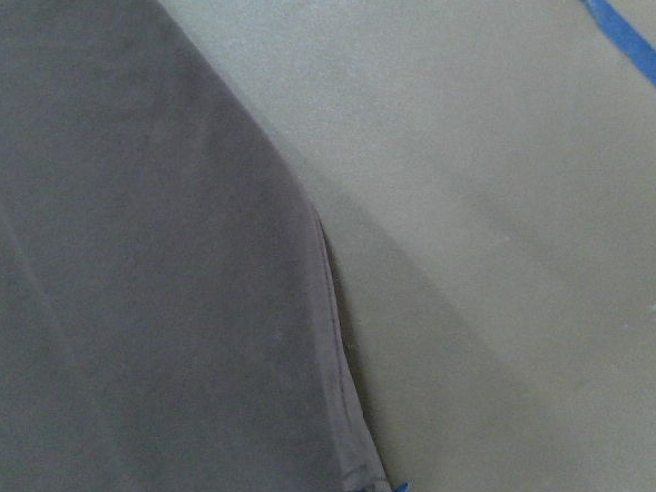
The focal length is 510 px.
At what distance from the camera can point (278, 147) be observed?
22.5cm

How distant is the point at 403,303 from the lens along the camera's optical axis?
0.207 m

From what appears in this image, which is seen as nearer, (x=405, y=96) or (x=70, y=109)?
(x=405, y=96)

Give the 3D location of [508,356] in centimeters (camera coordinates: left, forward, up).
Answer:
(-6.9, 19.8, -4.3)

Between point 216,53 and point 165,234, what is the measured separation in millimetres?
86

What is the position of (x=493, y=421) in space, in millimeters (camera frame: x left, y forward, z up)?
(-63, 195, -67)

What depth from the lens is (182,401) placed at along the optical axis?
21.6 centimetres

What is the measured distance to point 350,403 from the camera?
202mm

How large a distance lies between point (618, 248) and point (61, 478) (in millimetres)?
247

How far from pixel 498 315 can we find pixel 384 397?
5.5 centimetres

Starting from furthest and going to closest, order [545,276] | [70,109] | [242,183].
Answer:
[70,109]
[242,183]
[545,276]

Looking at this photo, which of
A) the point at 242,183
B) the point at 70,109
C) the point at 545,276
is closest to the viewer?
the point at 545,276

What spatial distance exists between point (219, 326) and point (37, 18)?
0.599 feet

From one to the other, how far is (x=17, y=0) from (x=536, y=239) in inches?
10.82

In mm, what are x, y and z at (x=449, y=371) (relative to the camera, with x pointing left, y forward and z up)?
(-47, 201, -49)

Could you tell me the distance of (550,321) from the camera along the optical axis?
19.7 cm

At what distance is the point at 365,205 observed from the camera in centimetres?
21.5

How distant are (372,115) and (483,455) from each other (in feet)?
0.470

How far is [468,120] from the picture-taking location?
0.213 meters

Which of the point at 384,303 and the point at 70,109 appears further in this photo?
the point at 70,109

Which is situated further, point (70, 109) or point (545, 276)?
point (70, 109)

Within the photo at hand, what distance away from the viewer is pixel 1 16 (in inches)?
10.23

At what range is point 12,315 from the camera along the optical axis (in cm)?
23.5
